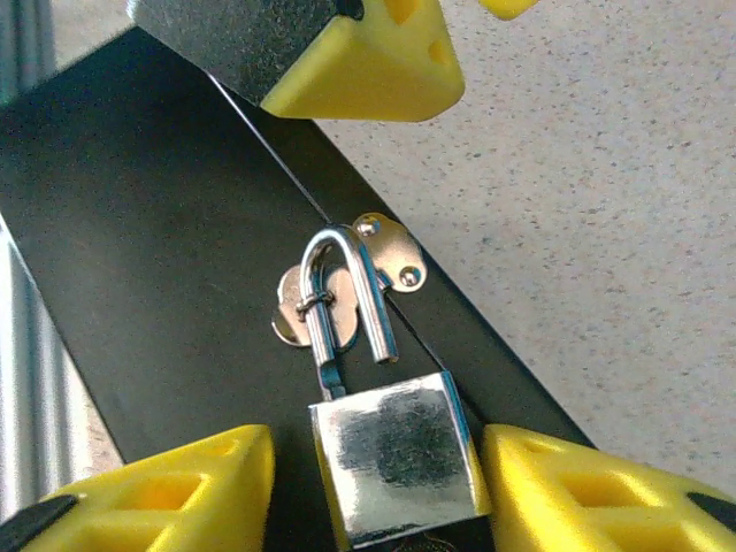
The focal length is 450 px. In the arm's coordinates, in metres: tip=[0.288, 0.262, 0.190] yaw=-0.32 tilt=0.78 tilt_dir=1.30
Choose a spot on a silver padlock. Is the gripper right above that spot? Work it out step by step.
Silver padlock: at (396, 454)
Where the gripper would land: (376, 447)
Error right in the picture ≈ 0.003 m
Error up in the picture ≈ -0.001 m
Picture right, in the arm's axes = (cos(yaw), sin(yaw)) = (cos(-0.32), sin(-0.32)) = (0.949, -0.315)
Picture up, in the arm's axes = (-sin(yaw), cos(yaw)) = (0.315, 0.949)
Move = error right × picture right + error up × picture up = 0.003 × (0.949, -0.315) + (-0.001) × (0.315, 0.949) = (0.003, -0.002) m
Goal = tip + move = (0.288, 0.262) + (0.003, -0.002) = (0.291, 0.260) m
Length of the move = √(0.003² + (-0.002)²) = 0.004 m
Lined up (within 0.02 m)? 0.004 < 0.02, so yes
